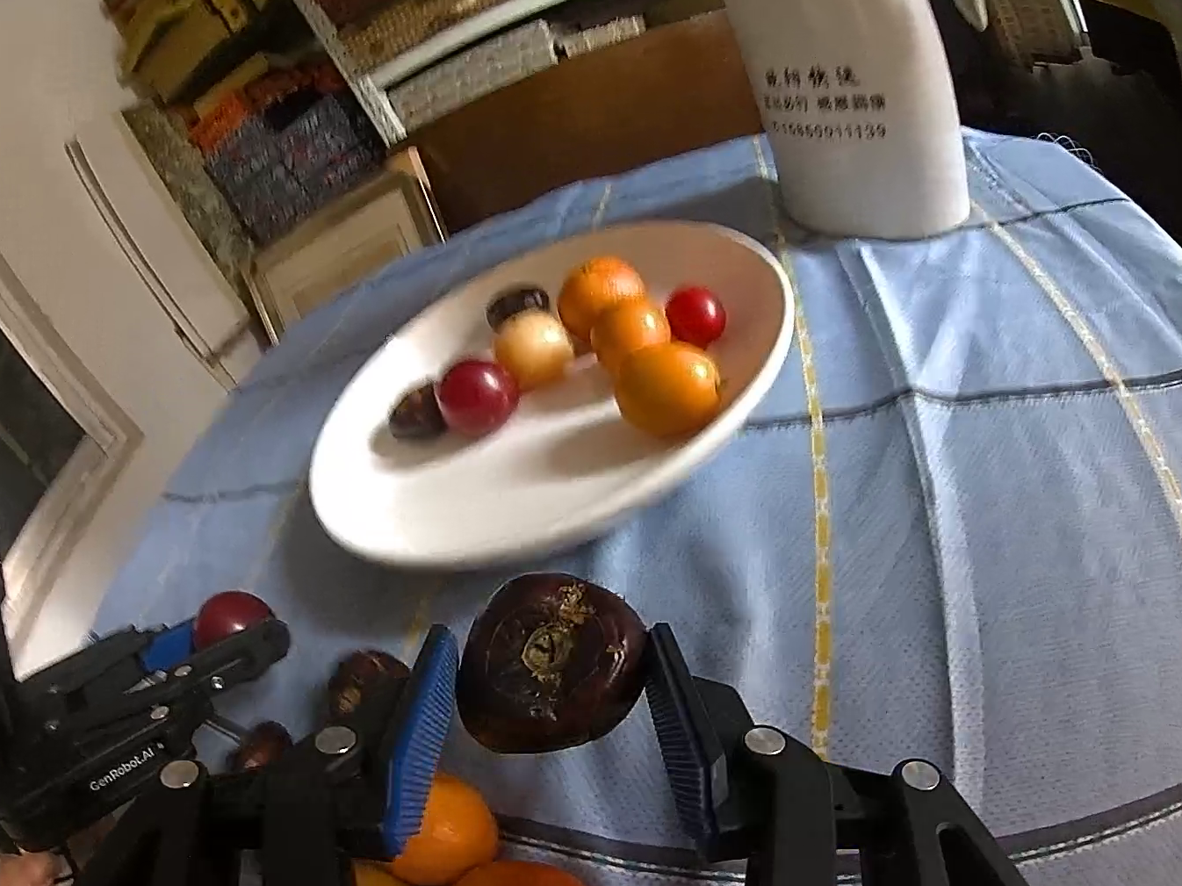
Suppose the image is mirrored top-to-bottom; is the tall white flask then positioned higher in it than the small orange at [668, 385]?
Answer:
No
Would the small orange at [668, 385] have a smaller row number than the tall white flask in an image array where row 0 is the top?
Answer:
No
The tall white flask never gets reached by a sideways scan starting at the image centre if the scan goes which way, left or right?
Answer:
Left
